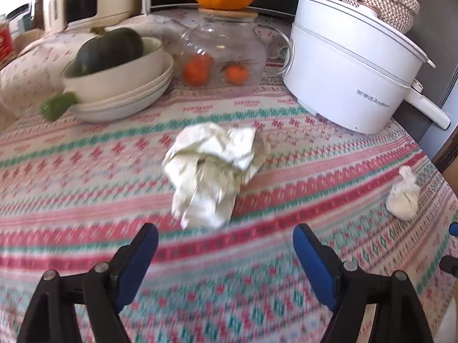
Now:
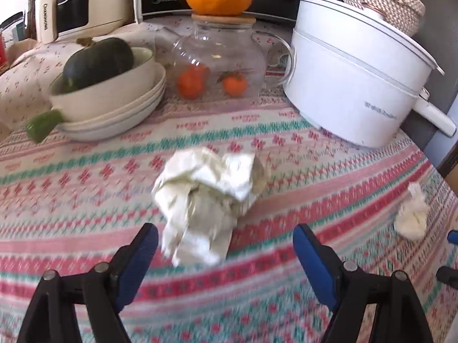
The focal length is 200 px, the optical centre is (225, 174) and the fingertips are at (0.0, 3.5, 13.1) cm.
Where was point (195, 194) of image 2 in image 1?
[203, 164]
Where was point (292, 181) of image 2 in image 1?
[289, 159]
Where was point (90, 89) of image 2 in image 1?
[102, 73]
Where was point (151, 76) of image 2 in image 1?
[160, 64]
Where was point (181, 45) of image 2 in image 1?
[188, 36]
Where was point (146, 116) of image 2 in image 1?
[154, 100]
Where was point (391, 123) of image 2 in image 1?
[384, 111]
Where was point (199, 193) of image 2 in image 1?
[206, 163]
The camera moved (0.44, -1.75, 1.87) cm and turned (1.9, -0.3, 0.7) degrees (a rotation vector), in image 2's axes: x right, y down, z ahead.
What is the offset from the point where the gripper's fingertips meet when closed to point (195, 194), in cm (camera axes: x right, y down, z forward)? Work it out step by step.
In image 1: (203, 164)
Lens distortion: small
Corrected for the turn = (203, 164) rotated by (-1.9, 0.3, -0.7) degrees = (204, 171)
Shift in y = 171 - 194 = -23 px
Pixels from centre = 171 - 174 = -3 px
Depth = (focal length * move down - pixels from centre * move ahead) / shift = (200 * (-1.75) - (-3) * 1.87) / (-23) = (-350 - (-5.61)) / (-23) = -344.39 / (-23) = 15.0 cm
Right of the camera = (x - centre x) * depth / focal length = (195 - 225) * 15.0 / 200 = -2.2 cm
Down from the camera = (y - centre y) * depth / focal length = (194 - 174) * 15.0 / 200 = 1.5 cm
Offset = (right, down, depth) - fingertips = (-2.2, 1.5, 15.0) - (0.0, 3.5, 13.1) = (-2.2, -2.0, 1.9) cm
Between the fingers? no
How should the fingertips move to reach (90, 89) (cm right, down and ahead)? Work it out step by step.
In image 1: (102, 73)
Lens distortion: too large to triangulate
Depth: about 15.1 cm
Right of the camera: about -13.3 cm
Down from the camera: about -8.3 cm
Offset = (right, down, depth) - fingertips = (-13.3, -8.3, 15.1) - (0.0, 3.5, 13.1) = (-13.3, -11.8, 2.0) cm
Between the fingers? no
